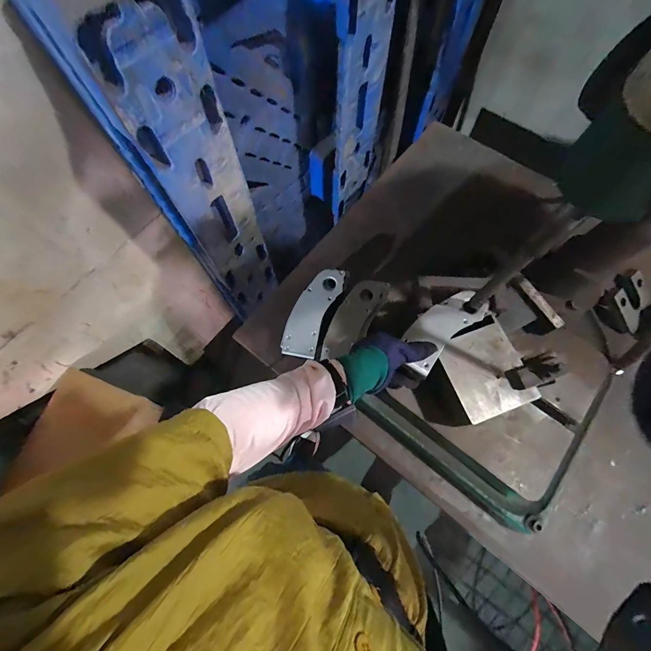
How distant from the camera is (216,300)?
115.6 cm

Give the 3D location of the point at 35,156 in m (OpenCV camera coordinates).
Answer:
(-0.573, -0.335, 0.632)

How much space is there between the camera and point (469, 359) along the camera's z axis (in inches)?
19.30

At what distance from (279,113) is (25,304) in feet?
2.150

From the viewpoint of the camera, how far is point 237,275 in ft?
2.691

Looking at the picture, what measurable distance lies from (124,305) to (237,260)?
33.3 cm

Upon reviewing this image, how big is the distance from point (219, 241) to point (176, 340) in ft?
1.843

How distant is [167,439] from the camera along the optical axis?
0.906 ft

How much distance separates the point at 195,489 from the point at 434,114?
1.225 meters

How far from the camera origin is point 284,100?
715 mm

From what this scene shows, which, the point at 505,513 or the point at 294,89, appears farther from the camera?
the point at 294,89

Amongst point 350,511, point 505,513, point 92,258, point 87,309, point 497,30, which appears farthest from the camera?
point 497,30

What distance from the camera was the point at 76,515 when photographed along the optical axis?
0.196 m

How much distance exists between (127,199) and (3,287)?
10.66 inches

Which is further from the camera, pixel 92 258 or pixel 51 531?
pixel 92 258

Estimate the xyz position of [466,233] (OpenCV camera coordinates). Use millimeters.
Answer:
(331, -217, 752)

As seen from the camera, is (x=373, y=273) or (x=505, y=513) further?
(x=373, y=273)

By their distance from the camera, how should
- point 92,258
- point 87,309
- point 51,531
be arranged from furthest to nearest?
point 87,309
point 92,258
point 51,531

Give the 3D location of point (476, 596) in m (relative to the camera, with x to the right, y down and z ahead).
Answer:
(0.517, 0.926, 1.092)

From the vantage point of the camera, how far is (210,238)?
670mm

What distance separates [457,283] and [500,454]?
283 mm

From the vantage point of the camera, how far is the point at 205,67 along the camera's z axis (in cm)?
43.1

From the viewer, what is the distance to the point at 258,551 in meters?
0.207
